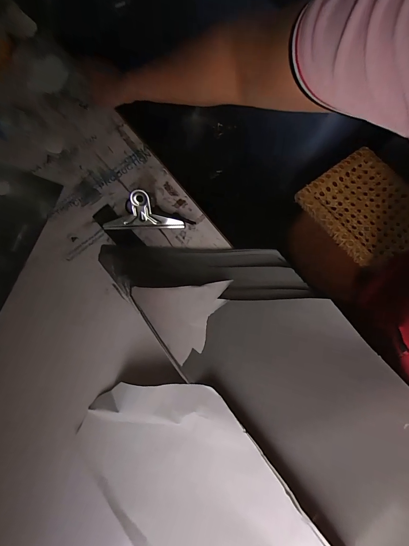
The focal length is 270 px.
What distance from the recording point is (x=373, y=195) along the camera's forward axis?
692mm

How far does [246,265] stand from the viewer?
491 millimetres

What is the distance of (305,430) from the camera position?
1.355ft

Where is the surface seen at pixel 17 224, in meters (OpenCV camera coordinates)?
(-0.346, -0.090, 0.497)

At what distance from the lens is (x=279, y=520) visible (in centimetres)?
39.8

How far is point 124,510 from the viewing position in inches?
16.71

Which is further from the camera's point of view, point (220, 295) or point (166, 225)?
point (166, 225)

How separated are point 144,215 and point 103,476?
1.451 ft

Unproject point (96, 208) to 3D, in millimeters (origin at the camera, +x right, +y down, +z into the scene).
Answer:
(-208, -124, 519)

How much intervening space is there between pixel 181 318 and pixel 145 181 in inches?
11.12

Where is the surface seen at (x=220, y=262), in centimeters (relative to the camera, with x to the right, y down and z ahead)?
(2.9, -1.8, 49.3)

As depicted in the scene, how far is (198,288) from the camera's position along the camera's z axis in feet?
1.482

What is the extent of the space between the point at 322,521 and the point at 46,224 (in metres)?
0.656

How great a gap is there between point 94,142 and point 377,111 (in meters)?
0.503

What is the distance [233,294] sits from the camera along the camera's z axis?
45.9 cm

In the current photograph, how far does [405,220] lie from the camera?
667mm

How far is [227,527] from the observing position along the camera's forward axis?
0.408m

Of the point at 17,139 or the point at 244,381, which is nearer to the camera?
the point at 244,381

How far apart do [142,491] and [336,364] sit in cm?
37.2

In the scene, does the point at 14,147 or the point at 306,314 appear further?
the point at 14,147

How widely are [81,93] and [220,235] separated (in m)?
0.418
